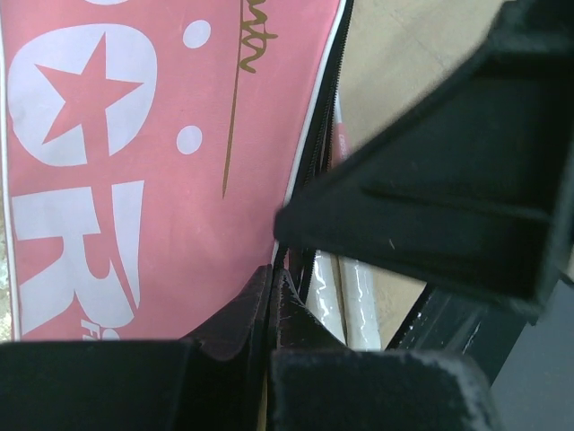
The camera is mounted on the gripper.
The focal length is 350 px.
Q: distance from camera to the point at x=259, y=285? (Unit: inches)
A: 4.7 in
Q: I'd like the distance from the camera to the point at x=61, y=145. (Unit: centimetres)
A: 22.3 cm
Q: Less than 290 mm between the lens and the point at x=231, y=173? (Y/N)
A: Y
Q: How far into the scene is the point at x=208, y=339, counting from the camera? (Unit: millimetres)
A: 76 mm
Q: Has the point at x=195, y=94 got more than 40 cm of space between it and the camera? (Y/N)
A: N
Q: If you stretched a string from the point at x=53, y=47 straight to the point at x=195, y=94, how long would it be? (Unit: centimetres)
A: 10.6 cm
